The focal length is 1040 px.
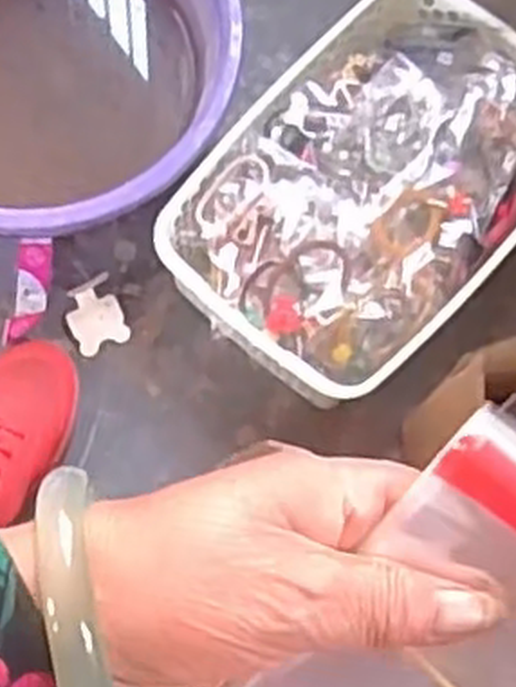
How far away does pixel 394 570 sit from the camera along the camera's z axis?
264 millimetres

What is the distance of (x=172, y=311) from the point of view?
80.7 cm

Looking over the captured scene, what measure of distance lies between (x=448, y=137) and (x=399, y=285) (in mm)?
106

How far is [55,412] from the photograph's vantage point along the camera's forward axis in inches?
29.25

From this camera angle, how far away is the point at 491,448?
10.41 inches

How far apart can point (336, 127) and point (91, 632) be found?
0.571 meters

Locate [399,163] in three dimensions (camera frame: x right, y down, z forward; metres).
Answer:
(0.096, -0.122, 0.752)

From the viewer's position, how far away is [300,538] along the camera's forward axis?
260 mm

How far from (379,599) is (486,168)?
0.537 meters

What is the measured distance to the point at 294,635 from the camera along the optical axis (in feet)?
0.809

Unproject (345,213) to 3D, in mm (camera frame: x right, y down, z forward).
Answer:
(59, -88, 742)

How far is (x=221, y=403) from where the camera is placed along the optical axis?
0.798 meters

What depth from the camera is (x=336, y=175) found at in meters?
0.750

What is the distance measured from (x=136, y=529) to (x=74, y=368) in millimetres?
532

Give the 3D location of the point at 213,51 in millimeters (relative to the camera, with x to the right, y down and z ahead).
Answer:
(-34, -209, 782)

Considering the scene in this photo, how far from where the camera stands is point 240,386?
799 mm
